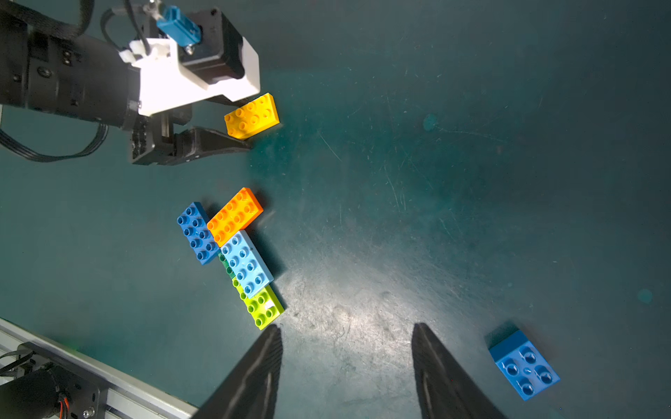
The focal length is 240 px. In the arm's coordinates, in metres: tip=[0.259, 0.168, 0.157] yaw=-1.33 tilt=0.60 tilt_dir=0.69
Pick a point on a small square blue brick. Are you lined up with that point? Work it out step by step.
Small square blue brick: pixel (525, 365)
Spot straight below the gripper: (380, 271)
Error right in the picture ~ 0.118 m
Error up in the picture ~ -0.060 m
Picture right, in the arm's axes = (cos(yaw), sin(yaw)) = (cos(-1.33), sin(-1.33)) = (0.238, -0.971)
Picture up, in the arm's axes = (-sin(yaw), cos(yaw)) = (0.971, 0.238)
Move = error right * picture right + error up * picture up = 0.118 * (0.238, -0.971) + (-0.060) * (0.971, 0.238) = (-0.030, -0.129) m
Target = tip + move = (0.259, 0.168) + (-0.030, -0.129) = (0.229, 0.039) m
Length of the move = sqrt((-0.030)**2 + (-0.129)**2) = 0.132 m
Lined up (within 0.02 m)? 0.132 >= 0.02, so no
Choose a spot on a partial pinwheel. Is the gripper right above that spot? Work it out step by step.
Partial pinwheel: pixel (232, 250)
Spot straight below the gripper: (380, 271)
Error right in the picture ~ -0.165 m
Error up in the picture ~ 0.016 m
Picture right, in the arm's axes = (cos(yaw), sin(yaw)) = (cos(-1.33), sin(-1.33)) = (0.238, -0.971)
Picture up, in the arm's axes = (-sin(yaw), cos(yaw)) = (0.971, 0.238)
Move = error right * picture right + error up * picture up = -0.165 * (0.238, -0.971) + 0.016 * (0.971, 0.238) = (-0.024, 0.164) m
Target = tip + move = (0.259, 0.168) + (-0.024, 0.164) = (0.235, 0.332) m
Length of the move = sqrt((-0.024)**2 + 0.164**2) = 0.166 m
Lined up (within 0.02 m)? 0.166 >= 0.02, so no
